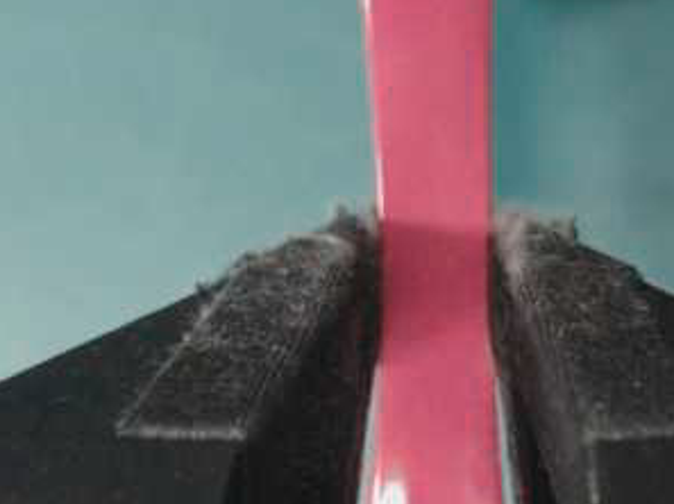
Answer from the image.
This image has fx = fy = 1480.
In this image, is the spot at pixel [266, 26] over 8 cm away from the camera?
Yes
How far is the spot at pixel [12, 116] to the spot at pixel [527, 210] in cm? Roughly is fine.
8 cm
Is the spot at pixel [12, 116] less than 9.5 cm from the camera?
No
What's the range from the camera to the spot at pixel [214, 35] in cm? Roughly is fine.
21 cm
Please tell me the depth of the spot at pixel [509, 171] as seen from the camera. Report lengths in cm. Roughly is fine.
21 cm
